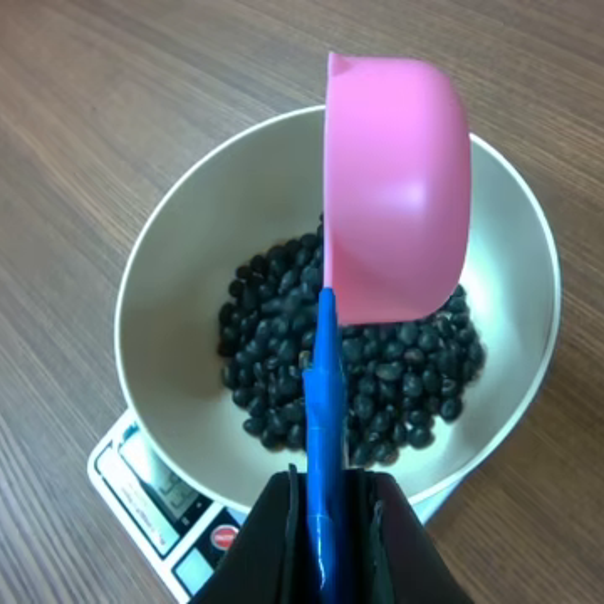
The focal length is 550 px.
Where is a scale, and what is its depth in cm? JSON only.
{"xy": [183, 527], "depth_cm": 26.4}
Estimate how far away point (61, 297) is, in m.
0.359
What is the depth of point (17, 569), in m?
0.295
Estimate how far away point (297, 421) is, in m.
0.237
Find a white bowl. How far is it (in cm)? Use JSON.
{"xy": [239, 203], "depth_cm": 25.7}
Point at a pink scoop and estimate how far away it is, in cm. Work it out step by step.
Position in the image: (396, 128)
Opposite edges: (397, 59), (397, 321)
Size in the image = 321 − 59 = 262 px
True size ≈ 6.6 cm
Distance from the camera = focal length × true size / size in the image = 550 × 6.6 / 262 = 13.9 cm
